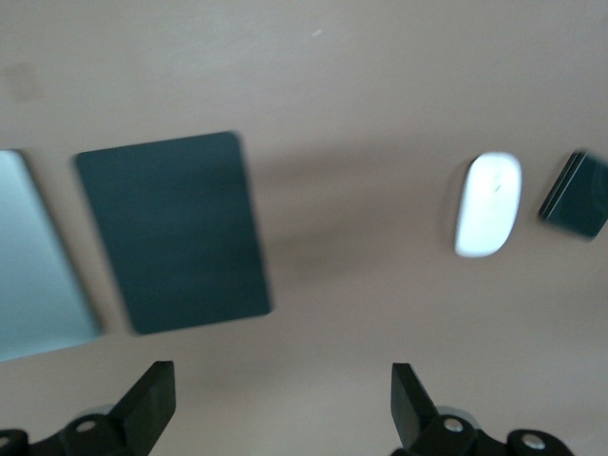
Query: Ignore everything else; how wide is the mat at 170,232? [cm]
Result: 15.6 cm
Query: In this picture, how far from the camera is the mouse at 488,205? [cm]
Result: 39.3 cm
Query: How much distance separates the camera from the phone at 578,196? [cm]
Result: 41.0 cm
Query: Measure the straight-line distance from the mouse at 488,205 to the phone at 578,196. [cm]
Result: 11.1 cm
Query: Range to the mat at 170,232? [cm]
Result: 38.2 cm
